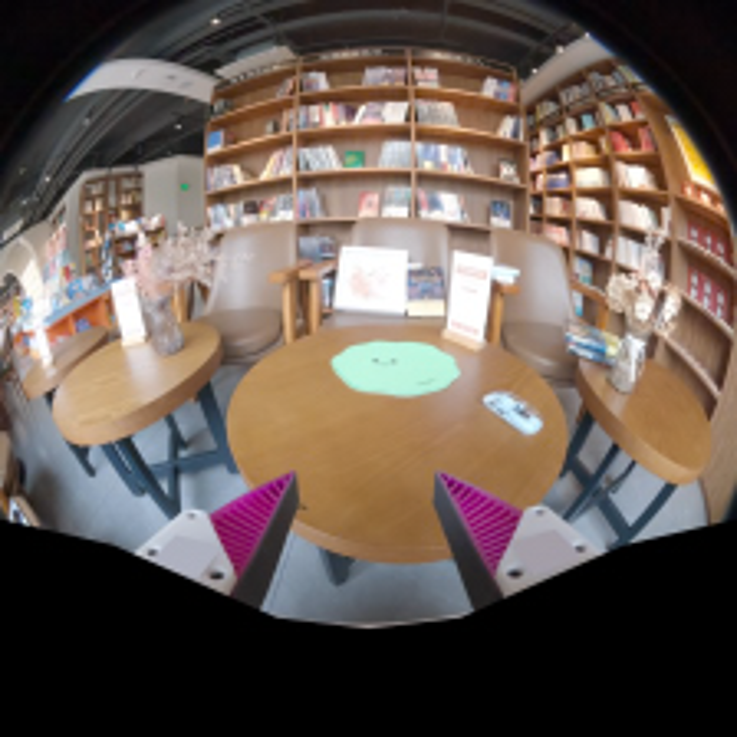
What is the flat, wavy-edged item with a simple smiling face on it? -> It is a light green mat.
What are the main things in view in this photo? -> There are round wooden tables, chairs, tall bookshelves full of books, vases of dried flowers, display signs, a green mat and a small pale oval item.
Where along the depth axis is the round wooden table at pixel [314, 429], counting from the camera? Report lengths in meters. Reply in plain English. -> The round wooden table at pixel [314, 429] has a depth from the camera of 0.405 m.
Roughly how much farther back than the small pale mouse at pixel [514, 412] is the green mat at pixel [396, 370]? Report lengths in meters. Reply in plain English. -> Behind the small pale mouse at pixel [514, 412], at a greater camera distance, sits the green mat at pixel [396, 370], by 0.142 m.
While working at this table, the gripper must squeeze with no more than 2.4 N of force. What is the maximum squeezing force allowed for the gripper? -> The maximum squeezing force allowed is 2.4 N.
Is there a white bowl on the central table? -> No, there is no white bowl on the central table.
